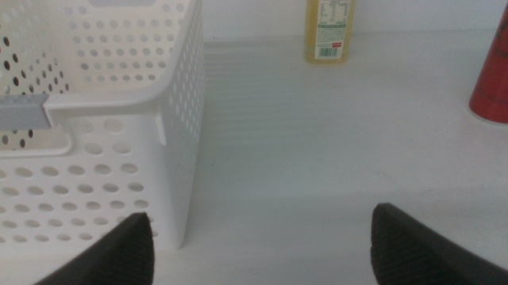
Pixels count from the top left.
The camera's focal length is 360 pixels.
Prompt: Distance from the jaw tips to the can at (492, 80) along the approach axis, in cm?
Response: approx. 26.7cm

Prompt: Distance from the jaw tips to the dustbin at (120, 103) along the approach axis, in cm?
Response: approx. 7.1cm

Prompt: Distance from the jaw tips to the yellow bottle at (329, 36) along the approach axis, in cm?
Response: approx. 40.6cm

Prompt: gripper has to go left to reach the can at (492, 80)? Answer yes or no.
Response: no

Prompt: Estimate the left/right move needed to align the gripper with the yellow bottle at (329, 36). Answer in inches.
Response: 3.9in to the right

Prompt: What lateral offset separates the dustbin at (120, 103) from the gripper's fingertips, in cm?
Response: 6.9cm to the left

